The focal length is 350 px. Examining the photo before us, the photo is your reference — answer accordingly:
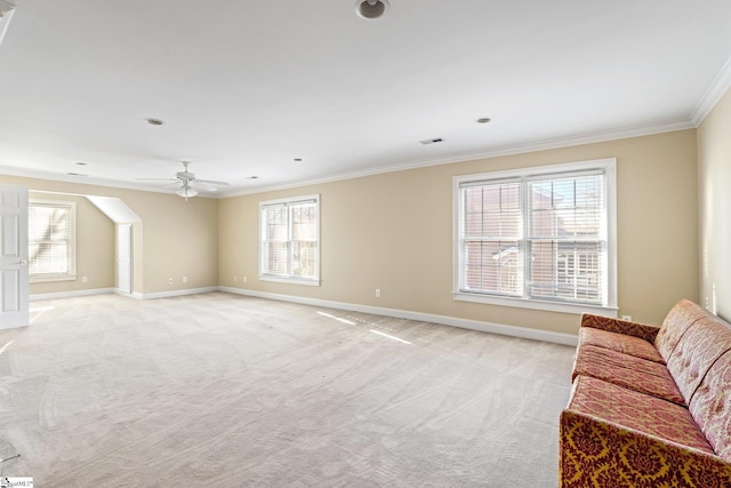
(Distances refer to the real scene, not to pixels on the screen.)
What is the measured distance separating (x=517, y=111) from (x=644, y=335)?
2342 millimetres

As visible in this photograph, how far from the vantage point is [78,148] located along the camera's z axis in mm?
4648

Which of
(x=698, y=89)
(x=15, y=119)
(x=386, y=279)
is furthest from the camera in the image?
(x=386, y=279)

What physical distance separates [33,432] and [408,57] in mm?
3556

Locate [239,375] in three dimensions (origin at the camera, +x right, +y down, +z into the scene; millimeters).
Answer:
(-1203, 1252, 3336)

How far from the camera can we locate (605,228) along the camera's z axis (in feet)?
13.4

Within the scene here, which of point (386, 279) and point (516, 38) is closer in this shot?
point (516, 38)

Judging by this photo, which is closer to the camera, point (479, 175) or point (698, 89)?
point (698, 89)

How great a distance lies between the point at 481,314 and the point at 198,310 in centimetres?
497

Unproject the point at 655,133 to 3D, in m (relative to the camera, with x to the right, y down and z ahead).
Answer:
(3.16, -1.21, 3.82)

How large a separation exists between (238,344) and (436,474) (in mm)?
3119

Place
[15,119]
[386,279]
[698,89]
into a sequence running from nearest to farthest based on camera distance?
[698,89] < [15,119] < [386,279]

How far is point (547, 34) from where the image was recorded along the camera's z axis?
2.16m

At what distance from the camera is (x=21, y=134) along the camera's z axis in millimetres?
4082

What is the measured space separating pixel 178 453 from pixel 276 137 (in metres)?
3.36

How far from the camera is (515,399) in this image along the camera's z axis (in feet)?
9.32

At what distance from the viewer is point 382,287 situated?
5953 mm

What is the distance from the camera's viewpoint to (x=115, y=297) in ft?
25.7

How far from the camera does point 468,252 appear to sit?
508 centimetres

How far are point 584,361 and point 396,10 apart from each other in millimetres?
2559

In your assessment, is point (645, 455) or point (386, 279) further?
point (386, 279)

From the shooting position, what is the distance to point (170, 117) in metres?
3.55

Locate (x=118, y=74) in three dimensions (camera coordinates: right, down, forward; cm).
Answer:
(-188, -128, 265)
